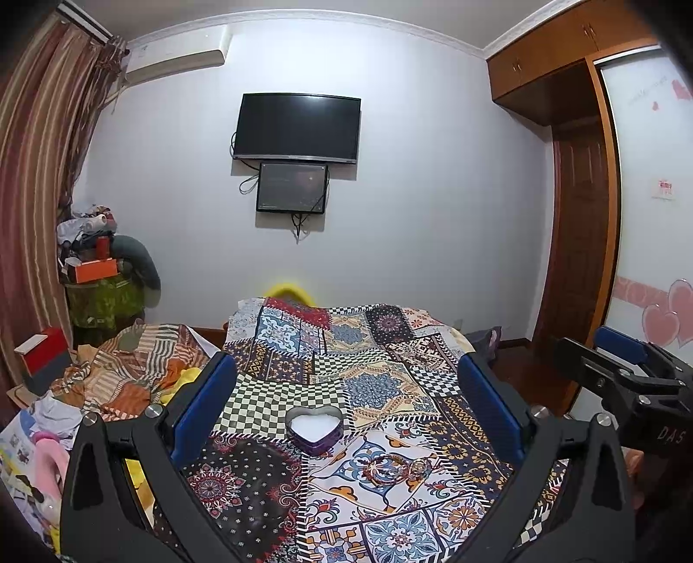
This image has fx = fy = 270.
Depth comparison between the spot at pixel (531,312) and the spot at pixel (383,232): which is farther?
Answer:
The spot at pixel (531,312).
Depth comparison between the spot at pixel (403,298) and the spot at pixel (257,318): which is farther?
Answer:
The spot at pixel (403,298).
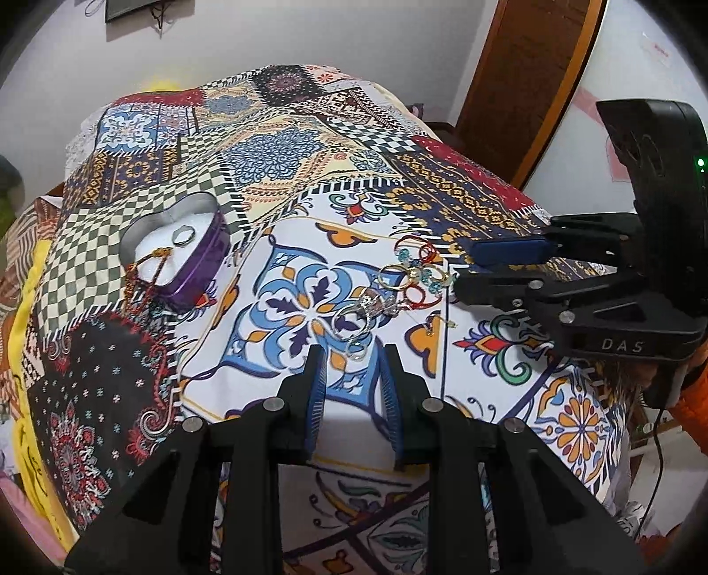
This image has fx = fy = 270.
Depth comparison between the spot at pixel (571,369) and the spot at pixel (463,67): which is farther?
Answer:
The spot at pixel (463,67).
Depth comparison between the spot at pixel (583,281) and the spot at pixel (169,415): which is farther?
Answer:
The spot at pixel (169,415).
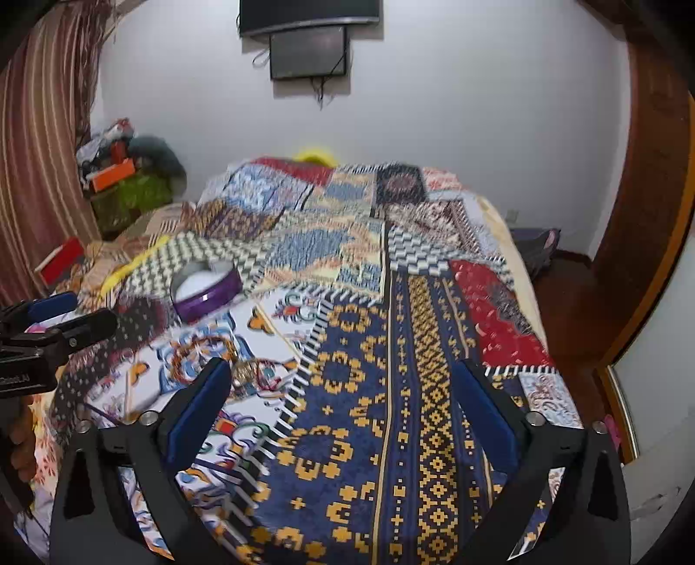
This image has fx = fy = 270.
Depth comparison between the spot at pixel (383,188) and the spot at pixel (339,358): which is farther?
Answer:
The spot at pixel (383,188).
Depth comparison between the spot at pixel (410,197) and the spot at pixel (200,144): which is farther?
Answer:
The spot at pixel (200,144).
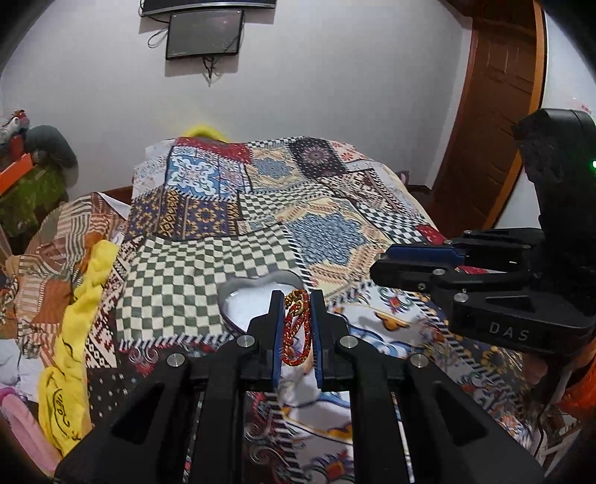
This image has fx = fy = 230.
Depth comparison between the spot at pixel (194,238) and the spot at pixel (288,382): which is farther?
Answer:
The spot at pixel (194,238).
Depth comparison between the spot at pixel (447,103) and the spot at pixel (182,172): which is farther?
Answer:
The spot at pixel (447,103).
